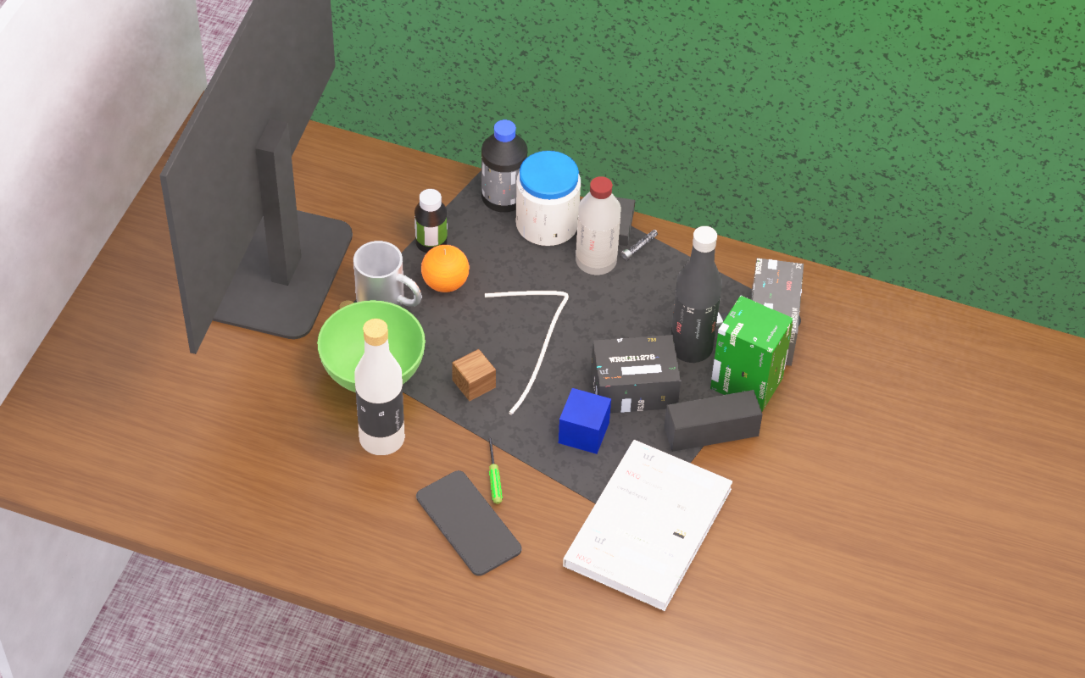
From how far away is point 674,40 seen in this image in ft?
10.463

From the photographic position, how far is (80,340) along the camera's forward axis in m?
2.935

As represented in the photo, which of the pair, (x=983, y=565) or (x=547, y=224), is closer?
(x=983, y=565)

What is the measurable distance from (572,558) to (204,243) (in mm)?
606

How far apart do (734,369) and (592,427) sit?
211 mm

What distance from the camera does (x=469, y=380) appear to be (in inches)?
112.34

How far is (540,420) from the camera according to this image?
2.867 m

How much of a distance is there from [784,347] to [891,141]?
0.506 m

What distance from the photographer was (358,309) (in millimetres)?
2911

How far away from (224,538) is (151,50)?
722mm

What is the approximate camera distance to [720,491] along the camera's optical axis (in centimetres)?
278.1

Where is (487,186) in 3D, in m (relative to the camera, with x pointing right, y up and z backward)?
(-0.078, 0.217, -3.066)

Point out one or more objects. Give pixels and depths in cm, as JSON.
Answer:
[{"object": "bottle", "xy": [430, 221], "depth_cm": 299.1}, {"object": "block", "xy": [713, 420], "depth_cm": 281.0}]

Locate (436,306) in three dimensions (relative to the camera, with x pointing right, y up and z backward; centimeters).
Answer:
(-14.6, 4.5, -298.4)

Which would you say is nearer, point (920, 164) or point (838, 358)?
point (838, 358)

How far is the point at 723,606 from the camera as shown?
8.851 ft

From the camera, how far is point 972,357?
2.953 metres

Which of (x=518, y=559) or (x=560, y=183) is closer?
(x=518, y=559)
